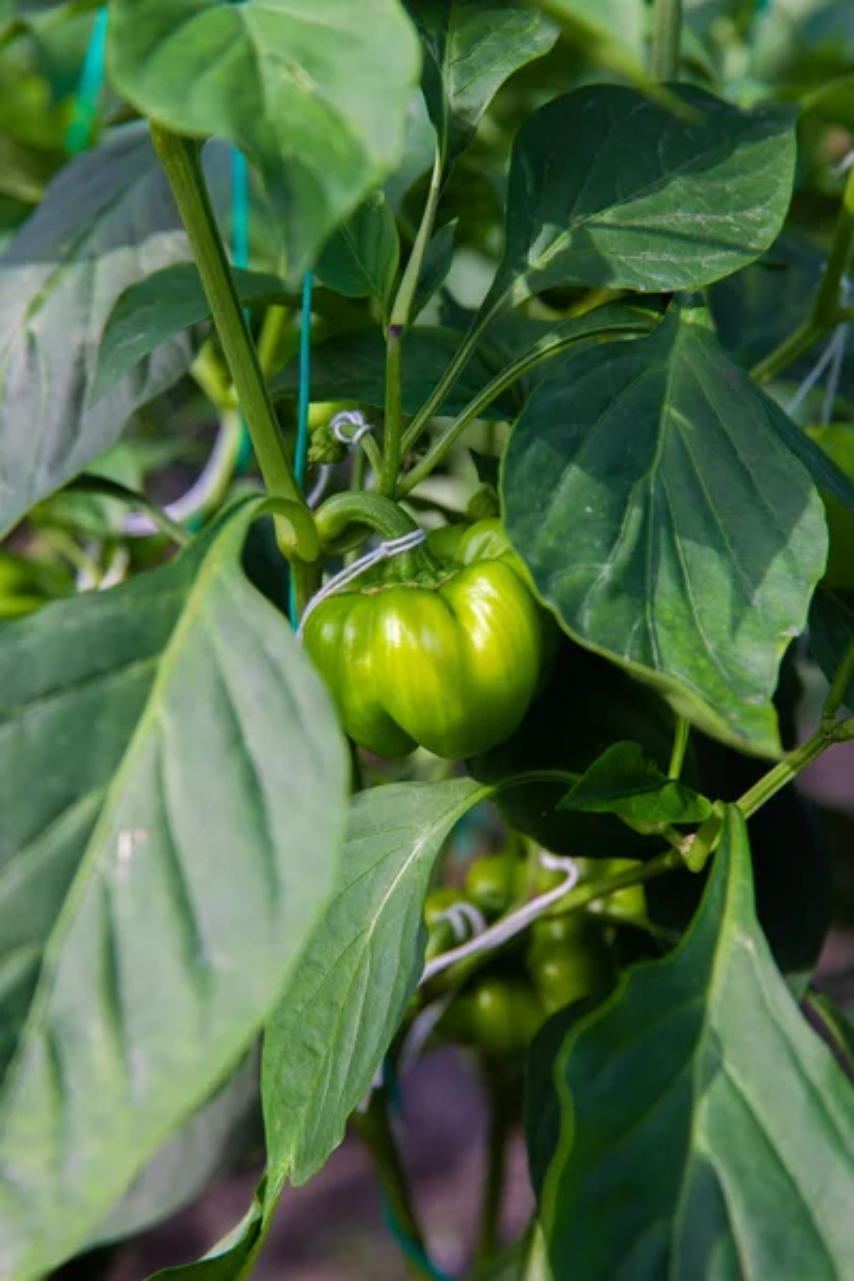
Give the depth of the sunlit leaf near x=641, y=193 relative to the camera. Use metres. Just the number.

0.553

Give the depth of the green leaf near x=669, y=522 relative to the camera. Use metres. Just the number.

0.499

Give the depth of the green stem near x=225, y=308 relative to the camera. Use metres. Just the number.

0.517

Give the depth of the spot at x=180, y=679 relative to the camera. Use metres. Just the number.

0.449

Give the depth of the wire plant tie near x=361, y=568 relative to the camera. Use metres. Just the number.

0.562

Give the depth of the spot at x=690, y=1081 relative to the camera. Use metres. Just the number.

0.467

